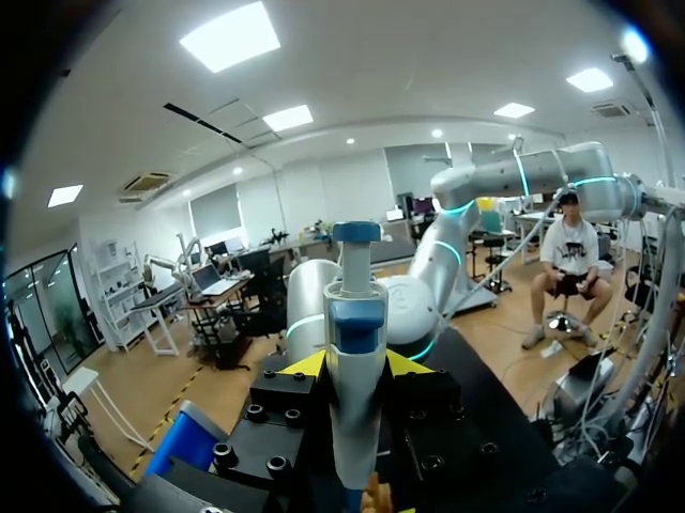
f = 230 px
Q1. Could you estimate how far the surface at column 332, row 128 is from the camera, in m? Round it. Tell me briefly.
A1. About 3.2 meters.

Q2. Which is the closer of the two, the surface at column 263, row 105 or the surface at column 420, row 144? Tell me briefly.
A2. The surface at column 263, row 105, I think.

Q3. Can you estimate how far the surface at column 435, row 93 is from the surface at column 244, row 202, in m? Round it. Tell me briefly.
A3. Around 4.8 meters, point to point.

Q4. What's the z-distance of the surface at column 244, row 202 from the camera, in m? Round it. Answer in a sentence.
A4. It's 5.0 meters away.

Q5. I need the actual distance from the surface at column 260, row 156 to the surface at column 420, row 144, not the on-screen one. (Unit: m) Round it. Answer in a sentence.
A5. That's roughly 3.7 meters.

